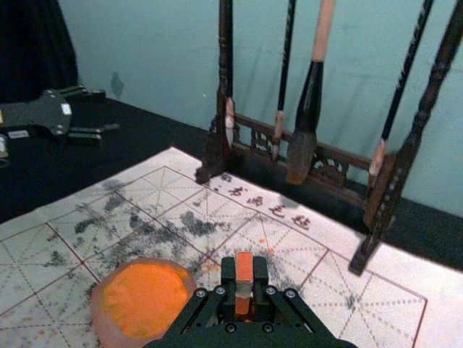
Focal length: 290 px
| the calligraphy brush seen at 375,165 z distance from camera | 0.280 m. |
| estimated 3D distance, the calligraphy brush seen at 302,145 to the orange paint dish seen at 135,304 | 0.229 m. |
